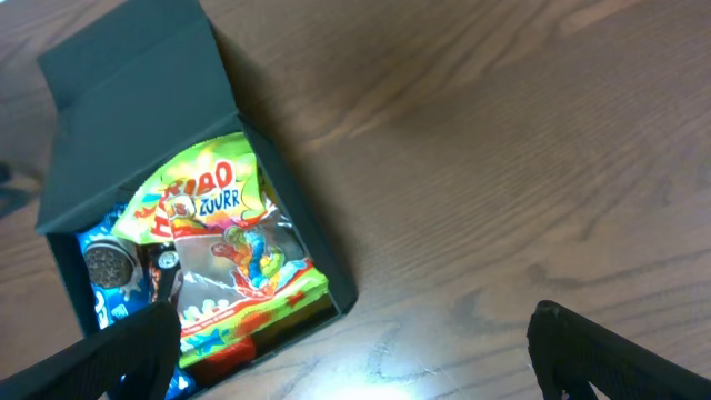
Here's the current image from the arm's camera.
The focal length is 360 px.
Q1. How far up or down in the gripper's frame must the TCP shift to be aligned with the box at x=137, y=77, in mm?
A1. The gripper should go 31 mm up.

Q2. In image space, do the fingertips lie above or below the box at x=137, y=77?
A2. The fingertips appear below the box at x=137, y=77 in the photo.

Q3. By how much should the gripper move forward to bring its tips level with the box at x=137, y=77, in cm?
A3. Still 32.5 cm.

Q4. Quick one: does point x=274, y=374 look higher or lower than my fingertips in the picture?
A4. In the picture, point x=274, y=374 appears lower than the fingertips.

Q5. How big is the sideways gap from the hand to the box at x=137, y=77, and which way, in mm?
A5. For the box at x=137, y=77: 230 mm left.

